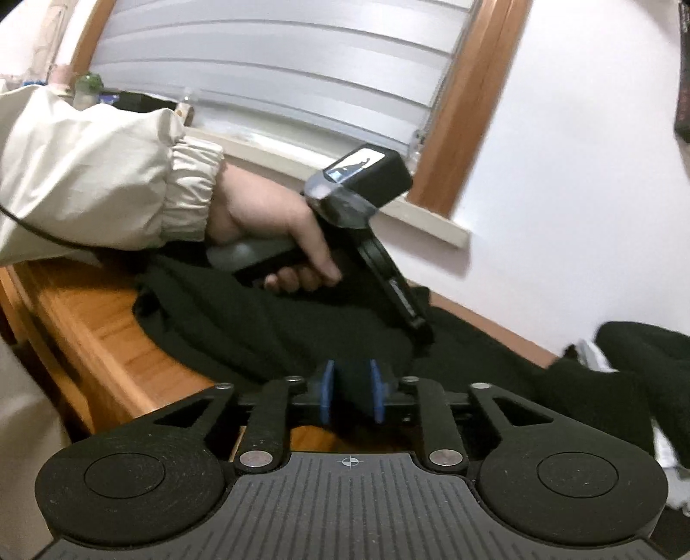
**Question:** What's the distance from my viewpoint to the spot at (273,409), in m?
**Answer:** 0.077 m

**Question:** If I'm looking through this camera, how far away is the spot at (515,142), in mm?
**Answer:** 421 mm

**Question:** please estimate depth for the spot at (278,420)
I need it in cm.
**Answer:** 7.2 cm

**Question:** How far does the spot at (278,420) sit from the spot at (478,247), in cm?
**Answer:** 47.3 cm

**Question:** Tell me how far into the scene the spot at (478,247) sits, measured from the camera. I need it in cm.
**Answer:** 48.3 cm

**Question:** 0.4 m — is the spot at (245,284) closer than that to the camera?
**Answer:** yep

